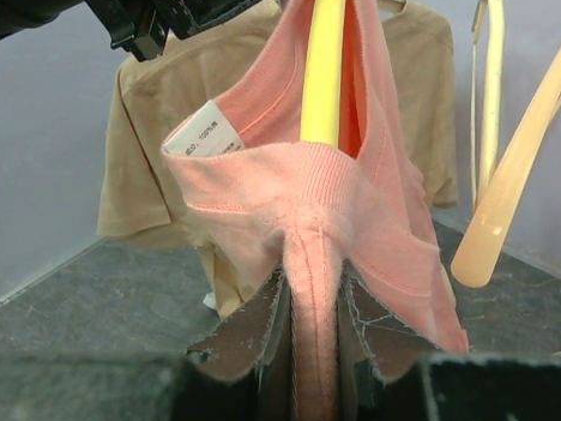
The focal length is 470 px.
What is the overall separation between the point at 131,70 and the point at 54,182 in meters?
0.465

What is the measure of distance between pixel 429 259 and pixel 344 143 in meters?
0.052

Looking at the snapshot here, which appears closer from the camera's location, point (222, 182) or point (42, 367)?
point (42, 367)

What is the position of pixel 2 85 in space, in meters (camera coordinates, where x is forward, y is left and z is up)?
(0.749, 0.421, 0.190)

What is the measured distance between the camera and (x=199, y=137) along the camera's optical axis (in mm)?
170

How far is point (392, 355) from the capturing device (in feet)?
0.240

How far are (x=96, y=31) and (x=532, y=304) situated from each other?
0.840 meters

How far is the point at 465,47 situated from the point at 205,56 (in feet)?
1.273

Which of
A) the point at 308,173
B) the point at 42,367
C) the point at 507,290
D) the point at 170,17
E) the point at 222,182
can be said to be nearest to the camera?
the point at 42,367

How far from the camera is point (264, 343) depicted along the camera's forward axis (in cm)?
8.2

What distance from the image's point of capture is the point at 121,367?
0.035 m

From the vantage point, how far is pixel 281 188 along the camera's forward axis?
5.00 inches

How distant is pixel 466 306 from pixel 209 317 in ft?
1.321

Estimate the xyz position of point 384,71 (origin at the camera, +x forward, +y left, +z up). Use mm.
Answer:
(188, -42, 56)

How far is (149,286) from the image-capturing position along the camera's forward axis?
80.2cm

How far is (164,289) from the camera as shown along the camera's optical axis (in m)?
0.792

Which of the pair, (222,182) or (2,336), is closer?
(222,182)

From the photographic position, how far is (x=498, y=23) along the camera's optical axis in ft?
1.160

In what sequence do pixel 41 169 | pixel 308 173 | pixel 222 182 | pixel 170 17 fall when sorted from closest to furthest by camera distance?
1. pixel 308 173
2. pixel 222 182
3. pixel 170 17
4. pixel 41 169

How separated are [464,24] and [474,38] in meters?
0.063

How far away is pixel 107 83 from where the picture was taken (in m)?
0.865

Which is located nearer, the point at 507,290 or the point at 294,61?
the point at 294,61

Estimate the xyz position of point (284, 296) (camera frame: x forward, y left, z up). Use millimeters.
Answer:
(107, -1, -20)
